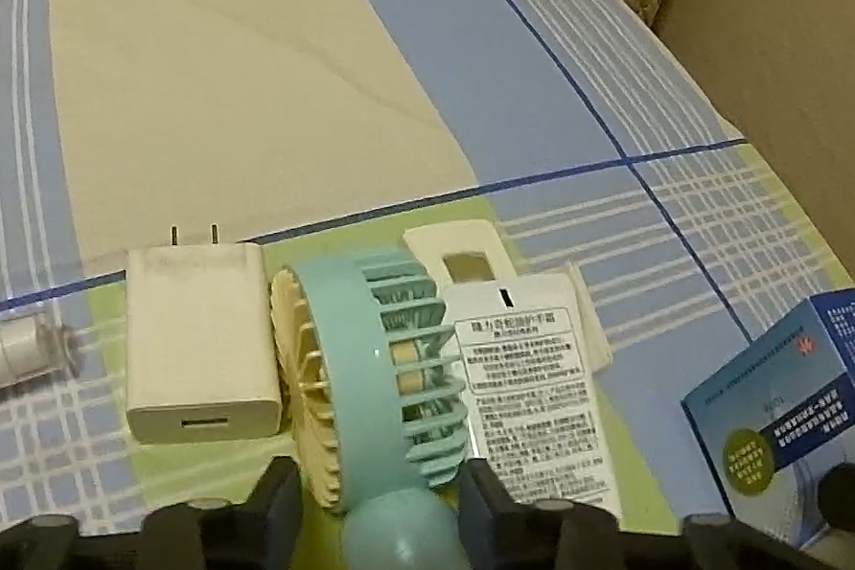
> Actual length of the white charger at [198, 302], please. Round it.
6 centimeters
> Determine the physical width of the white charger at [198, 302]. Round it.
4 centimeters
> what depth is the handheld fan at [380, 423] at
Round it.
15 centimeters
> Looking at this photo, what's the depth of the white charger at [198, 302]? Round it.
19 centimeters
